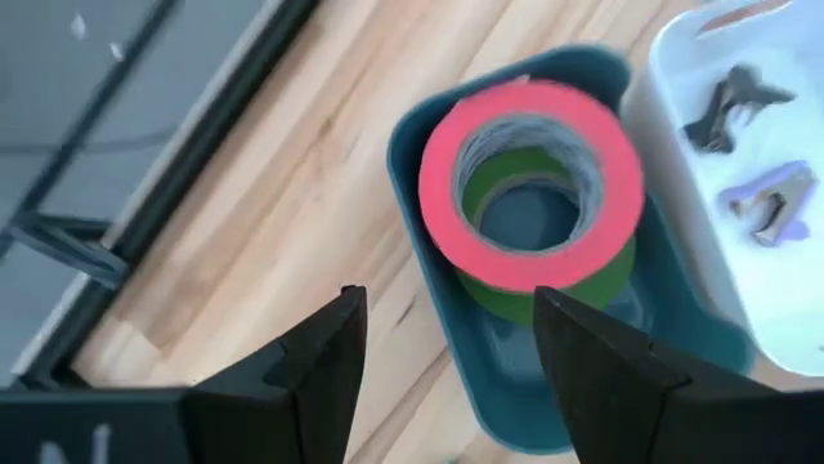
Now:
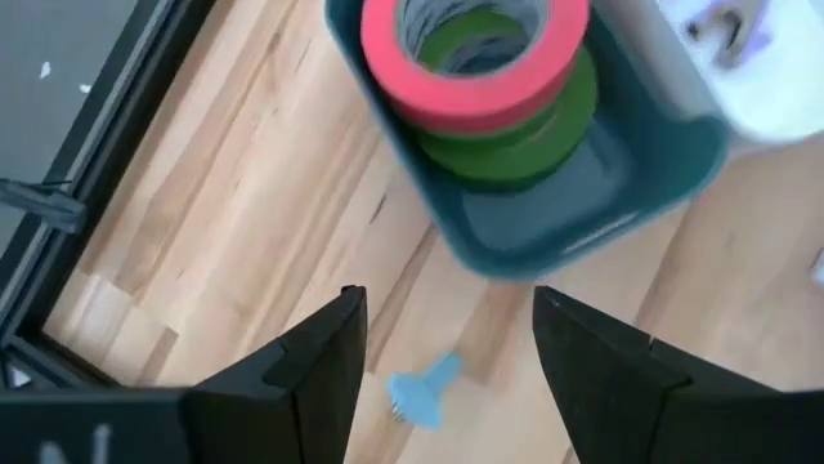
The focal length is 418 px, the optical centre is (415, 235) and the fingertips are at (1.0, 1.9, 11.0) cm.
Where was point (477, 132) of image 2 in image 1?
[512, 291]
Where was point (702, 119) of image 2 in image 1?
[730, 325]
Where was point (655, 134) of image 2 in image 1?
[684, 316]
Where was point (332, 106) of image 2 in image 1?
[372, 210]
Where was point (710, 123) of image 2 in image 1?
[737, 332]
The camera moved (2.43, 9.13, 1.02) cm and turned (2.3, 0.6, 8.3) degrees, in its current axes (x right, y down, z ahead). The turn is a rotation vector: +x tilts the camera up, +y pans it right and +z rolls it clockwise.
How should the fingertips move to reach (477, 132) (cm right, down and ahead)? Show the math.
In image 1: (512, 291)
Lens distortion: small
With the camera's turn undone = (512, 291) rotated by (-2.3, -0.6, -8.3) degrees = (516, 294)
Disparity in y = 294 - 132 = 162 px
Pixels from centre = 294 - 235 = 59 px
Depth = (focal length * move down - pixels from centre * move ahead) / disparity = (418 * 9.13 - 59 * 1.02) / 162 = (3816.34 - 60.18) / 162 = 3756.16 / 162 = 23.2 cm
Right of the camera = (x - centre x) * depth / focal length = (477 - 415) * 23.2 / 418 = 3.4 cm
Down from the camera = (y - centre y) * depth / focal length = (132 - 235) * 23.2 / 418 = -5.7 cm
Offset = (right, down, depth) - fingertips = (3.4, -5.7, 23.2) - (1.0, 1.9, 11.0) = (2.4, -7.6, 12.2) cm
Between the fingers? no
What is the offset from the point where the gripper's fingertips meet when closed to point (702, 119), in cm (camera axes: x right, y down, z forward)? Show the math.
In image 1: (730, 325)
Lens distortion: small
With the camera's turn undone = (730, 325) rotated by (-2.3, -0.6, -8.3) degrees = (736, 296)
Disparity in y = 296 - 119 = 177 px
Pixels from centre = 296 - 235 = 61 px
Depth = (focal length * move down - pixels from centre * move ahead) / disparity = (418 * 9.13 - 61 * 1.02) / 177 = (3816.34 - 62.22) / 177 = 3754.12 / 177 = 21.2 cm
Right of the camera: about 14.7 cm
Down from the camera: about -6.0 cm
Offset = (right, down, depth) - fingertips = (14.7, -6.0, 21.2) - (1.0, 1.9, 11.0) = (13.7, -7.9, 10.2) cm
Between the fingers? no
